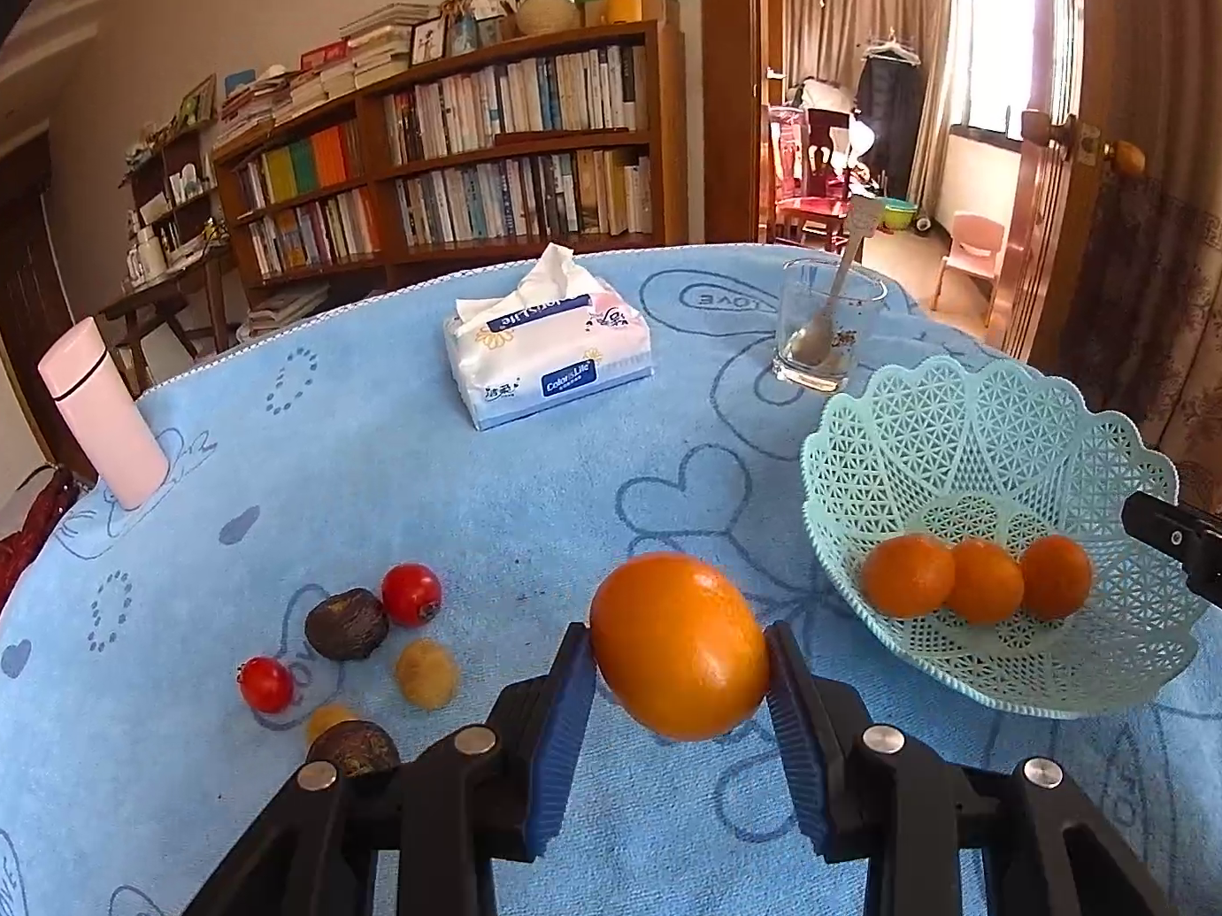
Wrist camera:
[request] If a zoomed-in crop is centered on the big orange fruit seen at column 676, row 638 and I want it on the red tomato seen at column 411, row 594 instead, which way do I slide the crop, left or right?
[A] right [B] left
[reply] B
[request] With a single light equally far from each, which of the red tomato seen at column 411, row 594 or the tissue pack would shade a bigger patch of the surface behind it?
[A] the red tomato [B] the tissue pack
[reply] B
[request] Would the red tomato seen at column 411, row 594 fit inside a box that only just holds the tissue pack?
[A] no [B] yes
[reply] B
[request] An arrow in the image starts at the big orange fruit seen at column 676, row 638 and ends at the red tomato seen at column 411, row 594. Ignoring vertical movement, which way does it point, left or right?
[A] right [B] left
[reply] B
